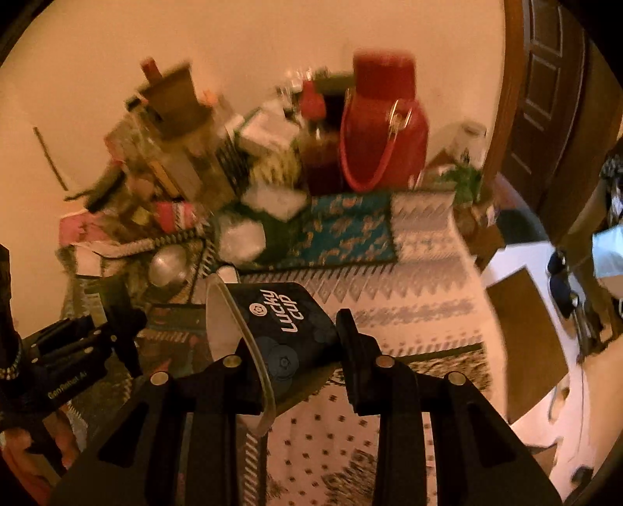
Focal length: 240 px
Let me know the depth of the red bag. Give it in m. Number only. Not visible? Then just say "N/A".
Answer:
0.201
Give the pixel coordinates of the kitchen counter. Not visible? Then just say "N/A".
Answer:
N/A
Locate a dark paper cup and estimate the distance from the camera (m). Not visible? Then just say "N/A".
Answer:
column 280, row 327, 0.085 m
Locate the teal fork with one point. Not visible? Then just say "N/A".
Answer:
N/A
Compute the norm of the vector from point column 232, row 194 to point column 449, row 231. Give it in m. Number only.
Answer:
0.314
Can you tell how far point column 426, row 212 is from the camera (m)? Number only.
Answer:
0.264
